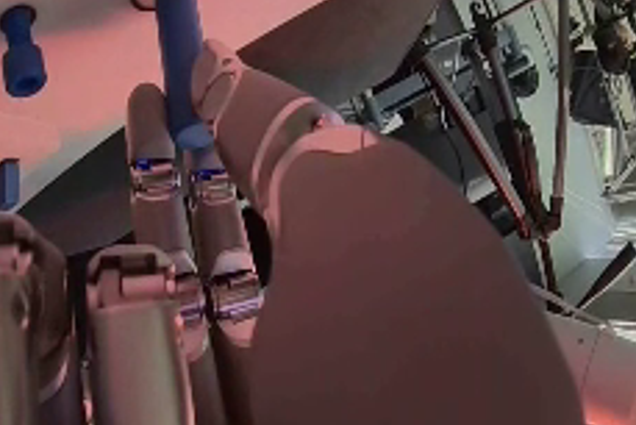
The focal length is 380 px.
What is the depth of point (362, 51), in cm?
39.0
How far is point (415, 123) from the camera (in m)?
1.505
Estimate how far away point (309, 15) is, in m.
0.240
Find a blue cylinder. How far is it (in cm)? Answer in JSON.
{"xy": [23, 65], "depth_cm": 8.8}
